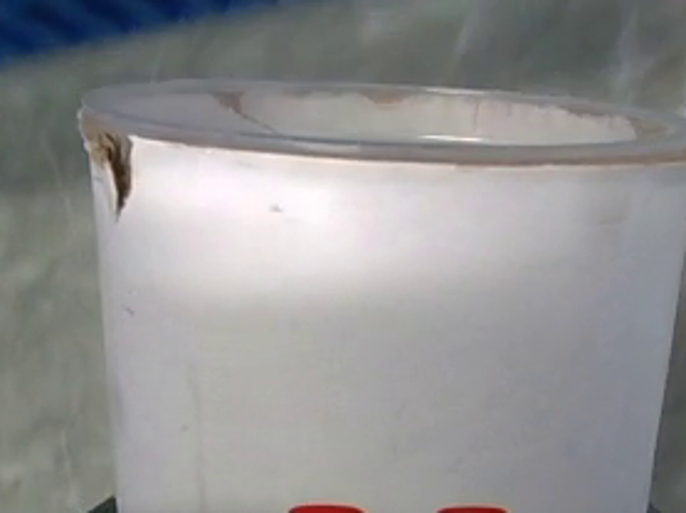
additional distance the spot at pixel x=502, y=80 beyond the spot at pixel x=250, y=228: 7.5 in
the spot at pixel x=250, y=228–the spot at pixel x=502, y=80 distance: 8.0 in
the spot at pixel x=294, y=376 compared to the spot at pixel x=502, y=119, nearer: the spot at pixel x=294, y=376
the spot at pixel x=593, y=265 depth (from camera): 3.5 in
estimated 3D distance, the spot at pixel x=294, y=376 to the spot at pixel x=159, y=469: 0.8 in
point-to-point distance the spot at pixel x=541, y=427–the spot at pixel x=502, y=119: 2.3 in
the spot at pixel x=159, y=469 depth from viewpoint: 3.9 in
